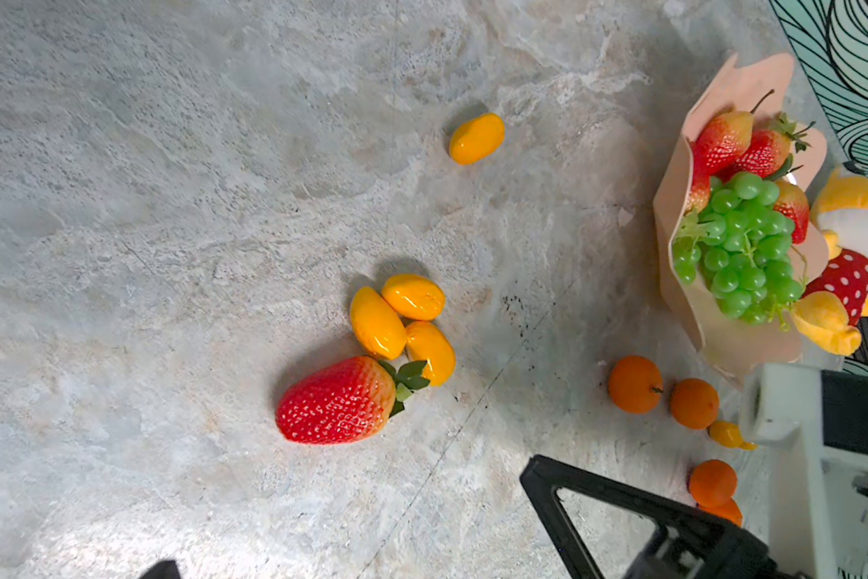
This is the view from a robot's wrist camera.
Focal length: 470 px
- Which is farther out, the strawberry at 342,401 or the fruit bowl?
- Of the strawberry at 342,401 and the fruit bowl, the more remote from the camera is the fruit bowl.
- the strawberry at 342,401 how wide
- The strawberry at 342,401 is approximately 1.4in in width.
- how long the strawberry at 342,401 is?
- The longest side of the strawberry at 342,401 is approximately 2.9in.
